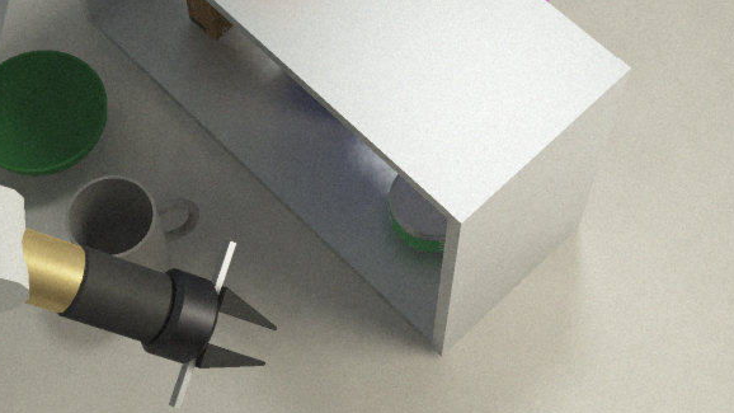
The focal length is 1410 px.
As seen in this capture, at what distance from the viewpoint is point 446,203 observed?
1038 millimetres

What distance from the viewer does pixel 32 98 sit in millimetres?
1402

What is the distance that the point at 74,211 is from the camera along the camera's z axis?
1.258m

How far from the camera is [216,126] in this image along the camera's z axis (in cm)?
138.4

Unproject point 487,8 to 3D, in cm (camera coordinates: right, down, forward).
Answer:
(9.4, -15.5, 111.0)

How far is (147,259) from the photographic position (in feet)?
4.137

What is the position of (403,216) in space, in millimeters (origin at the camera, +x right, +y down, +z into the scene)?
(33, 9, 1304)

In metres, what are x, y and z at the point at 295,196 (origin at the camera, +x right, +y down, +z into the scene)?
(-0.069, -0.010, 1.351)

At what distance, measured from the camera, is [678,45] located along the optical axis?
143.8 centimetres

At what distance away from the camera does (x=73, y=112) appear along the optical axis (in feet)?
4.591

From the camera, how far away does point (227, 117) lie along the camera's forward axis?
1.388 m

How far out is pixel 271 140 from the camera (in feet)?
4.518

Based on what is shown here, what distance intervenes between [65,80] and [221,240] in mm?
233
